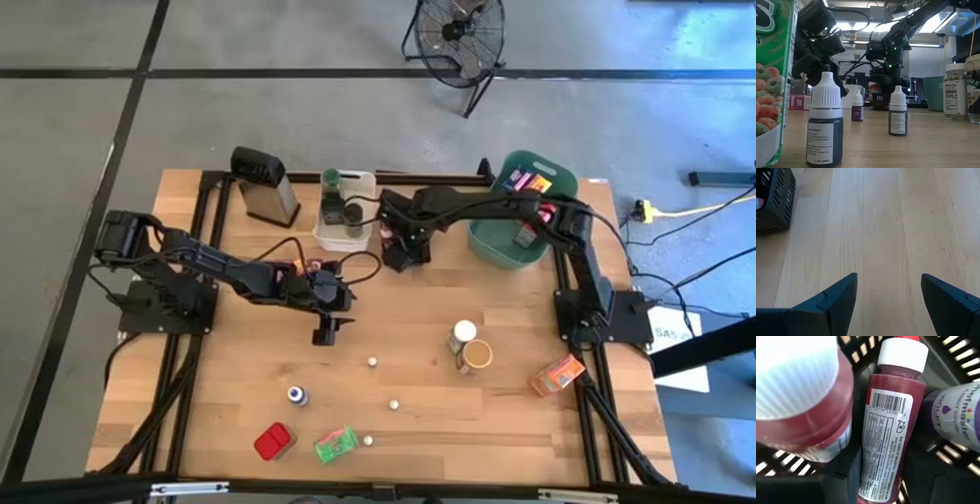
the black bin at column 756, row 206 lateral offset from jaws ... Left by 14.0 cm
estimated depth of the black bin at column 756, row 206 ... 16.4 cm
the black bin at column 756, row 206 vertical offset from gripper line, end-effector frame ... Up by 4.8 cm
